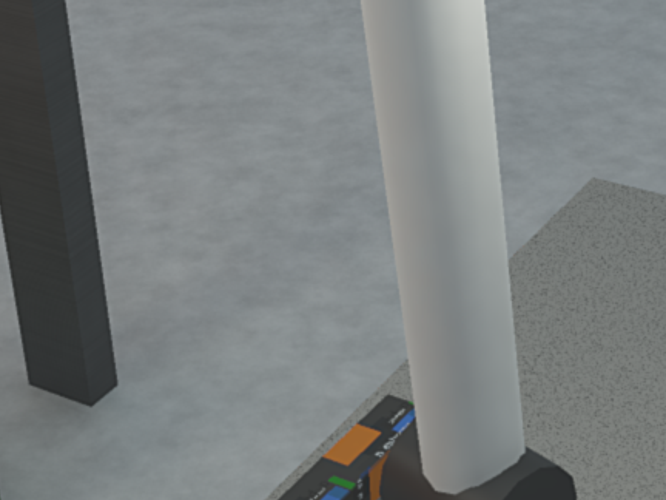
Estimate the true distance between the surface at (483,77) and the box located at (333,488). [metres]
Approx. 0.51 m.

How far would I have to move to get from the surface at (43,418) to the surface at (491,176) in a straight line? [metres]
Approx. 1.68 m.

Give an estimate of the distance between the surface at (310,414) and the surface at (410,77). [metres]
Approx. 1.64 m.

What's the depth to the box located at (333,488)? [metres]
Approx. 1.45 m.

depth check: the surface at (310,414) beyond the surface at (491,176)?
Yep.

